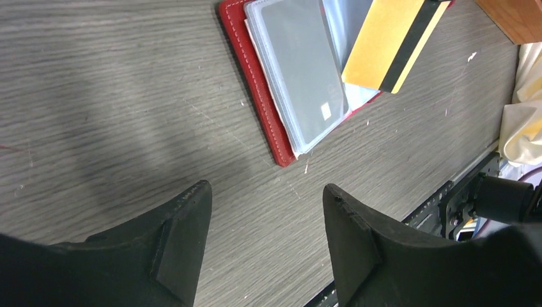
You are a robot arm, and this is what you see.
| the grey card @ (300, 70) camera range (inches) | 6.8 |
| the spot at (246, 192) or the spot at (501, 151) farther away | spot at (501, 151) |
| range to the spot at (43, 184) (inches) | 4.5 |
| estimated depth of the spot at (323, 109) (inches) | 7.4 |
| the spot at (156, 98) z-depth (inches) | 5.3 |
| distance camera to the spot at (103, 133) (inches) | 4.9 |
